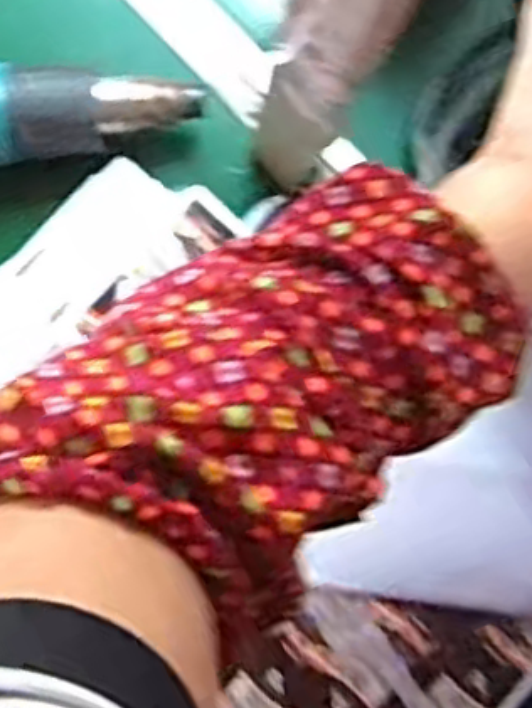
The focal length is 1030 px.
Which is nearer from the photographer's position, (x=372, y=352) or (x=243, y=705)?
(x=372, y=352)

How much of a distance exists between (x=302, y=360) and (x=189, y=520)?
7.5 centimetres

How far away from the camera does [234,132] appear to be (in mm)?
673

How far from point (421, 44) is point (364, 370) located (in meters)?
0.39

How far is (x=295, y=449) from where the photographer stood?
13.49 inches

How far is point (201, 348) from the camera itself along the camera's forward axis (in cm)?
34.9

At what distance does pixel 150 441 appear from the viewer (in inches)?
12.25

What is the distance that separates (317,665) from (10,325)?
0.26 m

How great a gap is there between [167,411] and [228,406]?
19 mm

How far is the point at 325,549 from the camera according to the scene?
0.64 meters

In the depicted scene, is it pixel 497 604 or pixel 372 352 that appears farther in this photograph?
pixel 497 604

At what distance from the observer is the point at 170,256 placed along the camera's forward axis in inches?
24.36

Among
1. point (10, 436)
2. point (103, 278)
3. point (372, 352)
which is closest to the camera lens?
point (10, 436)

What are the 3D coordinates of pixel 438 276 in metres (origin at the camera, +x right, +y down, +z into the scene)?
(0.060, -0.029, 0.382)

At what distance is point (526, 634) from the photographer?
65.0 centimetres

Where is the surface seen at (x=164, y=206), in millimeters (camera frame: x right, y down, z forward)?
(-62, -91, 627)

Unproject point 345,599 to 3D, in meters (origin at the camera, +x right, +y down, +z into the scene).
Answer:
(0.042, 0.137, 0.645)

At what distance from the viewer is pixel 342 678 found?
2.108 ft

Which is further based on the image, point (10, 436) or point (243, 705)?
point (243, 705)

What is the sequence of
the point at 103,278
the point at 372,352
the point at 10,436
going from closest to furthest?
the point at 10,436, the point at 372,352, the point at 103,278

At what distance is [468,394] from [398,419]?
3.0cm

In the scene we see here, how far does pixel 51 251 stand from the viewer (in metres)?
0.62

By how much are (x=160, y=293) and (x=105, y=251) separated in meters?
0.23
